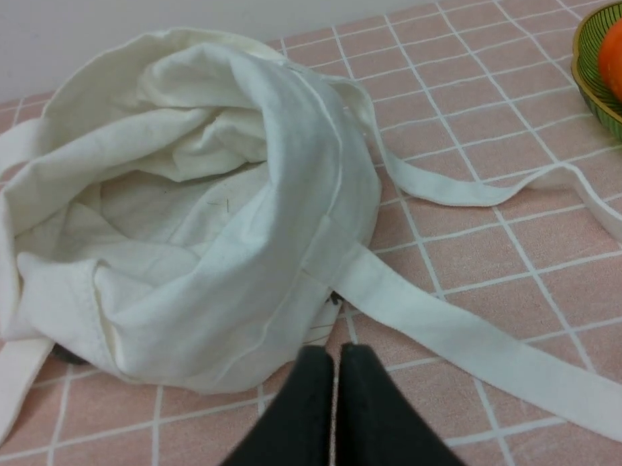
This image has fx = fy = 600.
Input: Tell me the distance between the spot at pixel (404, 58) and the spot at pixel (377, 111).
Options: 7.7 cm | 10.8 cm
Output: 7.7 cm
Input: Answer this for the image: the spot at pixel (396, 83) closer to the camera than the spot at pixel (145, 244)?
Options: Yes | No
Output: No
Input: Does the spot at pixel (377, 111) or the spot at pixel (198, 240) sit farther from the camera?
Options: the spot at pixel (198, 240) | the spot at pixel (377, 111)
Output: the spot at pixel (377, 111)
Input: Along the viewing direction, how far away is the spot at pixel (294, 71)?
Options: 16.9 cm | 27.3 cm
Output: 27.3 cm
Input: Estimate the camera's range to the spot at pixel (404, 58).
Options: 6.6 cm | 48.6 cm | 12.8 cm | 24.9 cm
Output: 48.6 cm
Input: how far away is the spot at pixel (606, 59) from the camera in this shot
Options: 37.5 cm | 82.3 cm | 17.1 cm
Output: 37.5 cm
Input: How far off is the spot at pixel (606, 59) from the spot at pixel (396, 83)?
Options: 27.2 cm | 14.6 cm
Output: 14.6 cm
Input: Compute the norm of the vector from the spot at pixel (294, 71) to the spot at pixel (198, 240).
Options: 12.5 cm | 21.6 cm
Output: 12.5 cm
